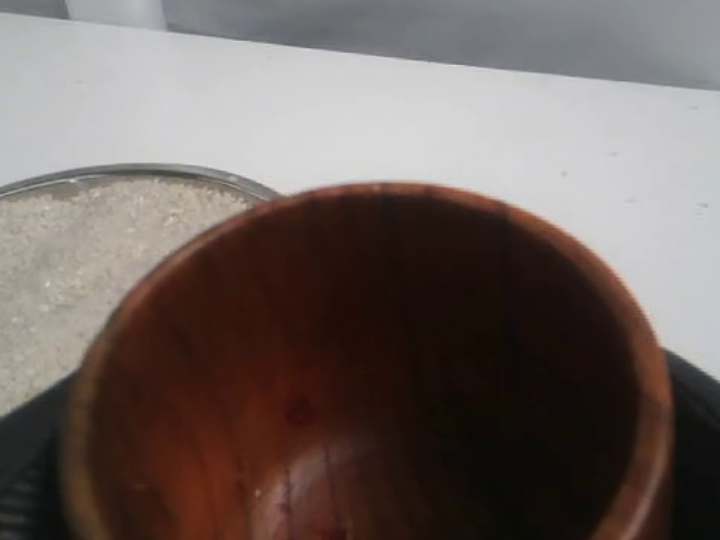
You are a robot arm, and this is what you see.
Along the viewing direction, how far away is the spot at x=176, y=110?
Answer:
That's 50.0 cm.
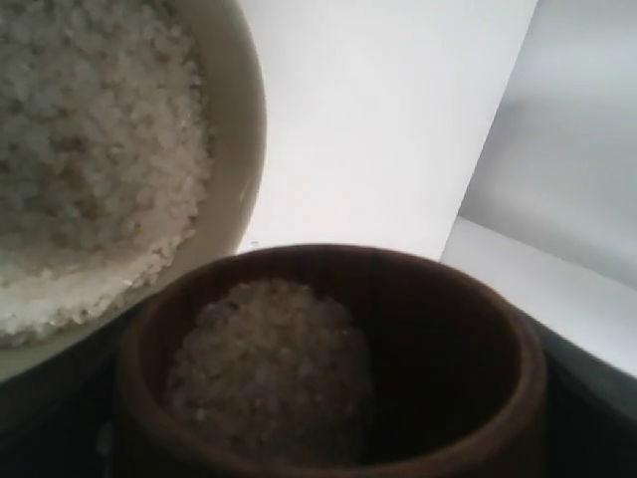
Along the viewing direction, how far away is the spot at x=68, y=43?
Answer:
That's 11.6 cm.
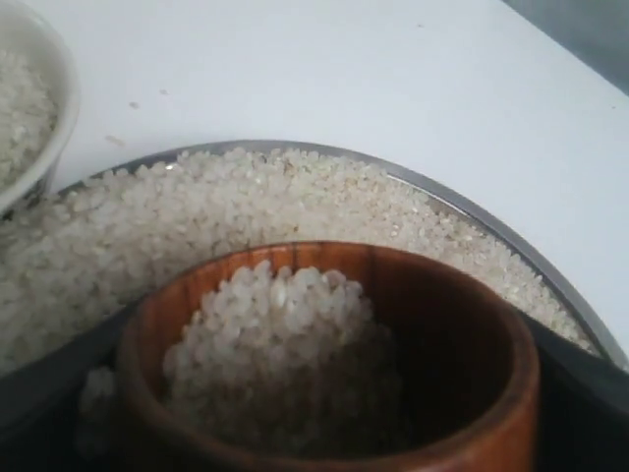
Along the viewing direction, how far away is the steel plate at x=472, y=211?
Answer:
That's 19.6 cm.
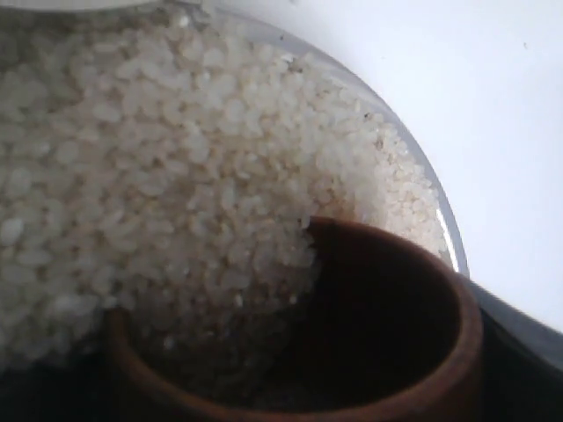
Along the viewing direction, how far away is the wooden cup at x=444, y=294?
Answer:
That's 9.5 cm.
